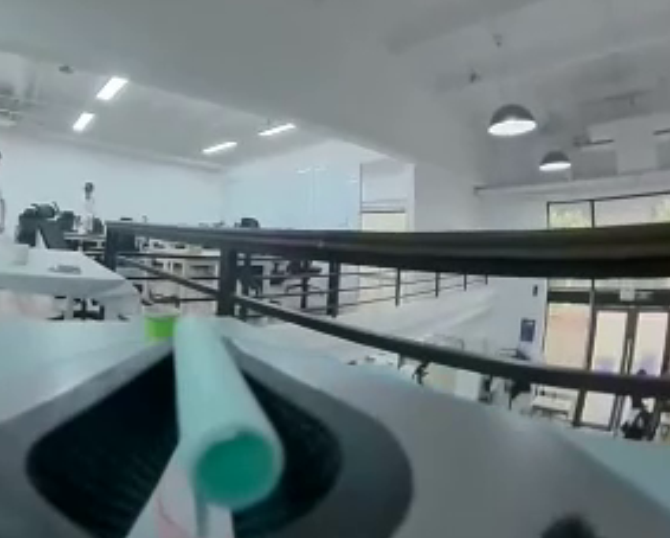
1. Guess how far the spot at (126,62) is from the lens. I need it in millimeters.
1927mm.
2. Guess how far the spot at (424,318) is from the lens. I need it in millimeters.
5239mm.
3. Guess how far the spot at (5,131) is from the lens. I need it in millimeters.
3172mm.
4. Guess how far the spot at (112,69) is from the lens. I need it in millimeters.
1872mm.
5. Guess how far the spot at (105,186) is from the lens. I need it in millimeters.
3921mm.
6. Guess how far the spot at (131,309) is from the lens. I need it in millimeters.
1439mm.
